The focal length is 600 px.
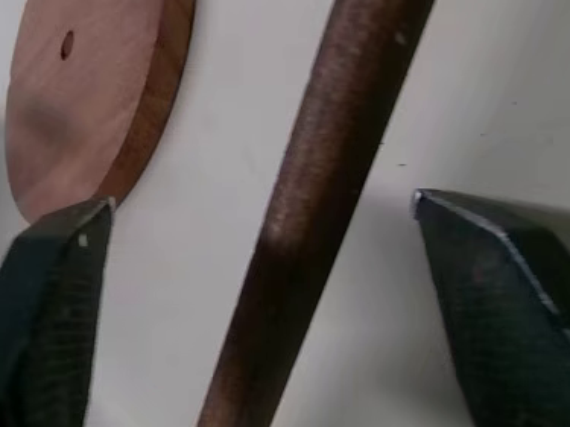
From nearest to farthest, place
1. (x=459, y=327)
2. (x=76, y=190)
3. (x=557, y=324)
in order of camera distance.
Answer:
(x=557, y=324) → (x=459, y=327) → (x=76, y=190)

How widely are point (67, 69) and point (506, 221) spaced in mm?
187

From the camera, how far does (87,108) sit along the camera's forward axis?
205mm

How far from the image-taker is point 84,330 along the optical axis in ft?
0.278

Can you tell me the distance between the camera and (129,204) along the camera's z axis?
19.8cm

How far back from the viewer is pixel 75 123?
0.211 m

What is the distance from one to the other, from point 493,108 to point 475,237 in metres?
0.030

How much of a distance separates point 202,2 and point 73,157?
2.99 inches

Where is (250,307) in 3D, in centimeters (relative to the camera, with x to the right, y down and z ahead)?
(-0.5, 1.4, 8.8)

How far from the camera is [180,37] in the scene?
6.86 inches

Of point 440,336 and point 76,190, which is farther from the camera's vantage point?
point 76,190

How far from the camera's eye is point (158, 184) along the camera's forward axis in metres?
0.186

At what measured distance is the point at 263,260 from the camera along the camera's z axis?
0.085m

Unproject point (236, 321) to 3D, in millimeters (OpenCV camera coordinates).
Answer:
(-7, 16, 90)

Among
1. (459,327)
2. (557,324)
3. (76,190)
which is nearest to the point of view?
(557,324)

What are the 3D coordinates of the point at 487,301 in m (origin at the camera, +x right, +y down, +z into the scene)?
(0.026, 0.011, 0.083)

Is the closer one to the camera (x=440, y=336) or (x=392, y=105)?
(x=392, y=105)

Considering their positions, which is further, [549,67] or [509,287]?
[549,67]

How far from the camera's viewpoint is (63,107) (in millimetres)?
221

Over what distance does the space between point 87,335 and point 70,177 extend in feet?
0.439

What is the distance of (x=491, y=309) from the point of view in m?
0.081

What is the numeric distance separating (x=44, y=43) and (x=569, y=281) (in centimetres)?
23.2
